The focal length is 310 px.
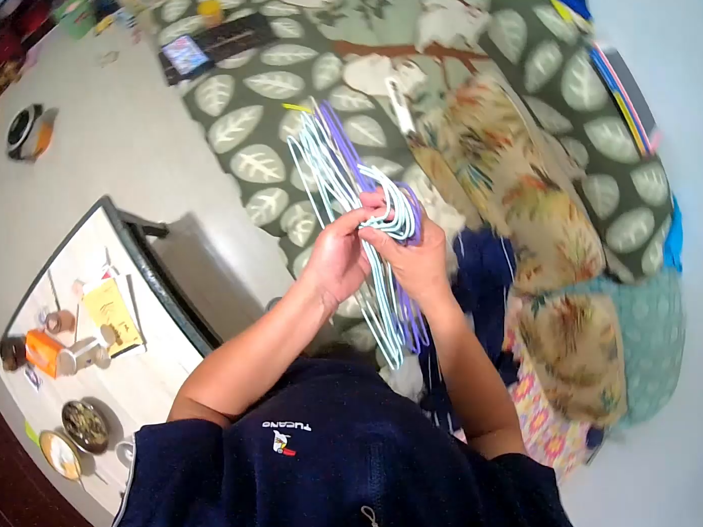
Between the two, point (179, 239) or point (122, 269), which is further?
point (179, 239)

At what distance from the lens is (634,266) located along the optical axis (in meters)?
0.65

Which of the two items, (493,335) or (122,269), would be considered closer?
(122,269)

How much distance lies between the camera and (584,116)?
0.56 meters

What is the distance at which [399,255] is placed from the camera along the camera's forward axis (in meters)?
0.30

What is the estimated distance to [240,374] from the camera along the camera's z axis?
0.921 feet

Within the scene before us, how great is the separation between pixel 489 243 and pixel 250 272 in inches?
39.67

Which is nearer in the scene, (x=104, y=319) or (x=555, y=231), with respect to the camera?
(x=104, y=319)

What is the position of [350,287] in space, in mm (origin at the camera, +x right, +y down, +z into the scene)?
(-1, 26, 337)

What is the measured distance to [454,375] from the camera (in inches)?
13.49

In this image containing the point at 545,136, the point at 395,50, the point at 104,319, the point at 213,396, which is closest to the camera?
the point at 213,396

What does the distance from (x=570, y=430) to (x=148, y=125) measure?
2.61 meters

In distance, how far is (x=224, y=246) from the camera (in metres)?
1.30

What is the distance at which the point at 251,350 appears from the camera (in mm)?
291

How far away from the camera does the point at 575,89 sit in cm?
53.5

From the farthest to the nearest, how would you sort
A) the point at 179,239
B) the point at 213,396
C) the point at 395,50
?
the point at 179,239
the point at 395,50
the point at 213,396

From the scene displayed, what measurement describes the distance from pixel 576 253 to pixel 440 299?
78.0 centimetres

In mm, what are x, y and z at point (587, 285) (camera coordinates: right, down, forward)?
(909, 72, 936)

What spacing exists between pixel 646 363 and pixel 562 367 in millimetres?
391

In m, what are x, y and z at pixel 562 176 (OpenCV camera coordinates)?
(0.657, -0.283, 0.779)

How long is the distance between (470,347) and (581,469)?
5.462 ft

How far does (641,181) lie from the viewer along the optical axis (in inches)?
21.25

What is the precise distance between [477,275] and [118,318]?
1068 mm
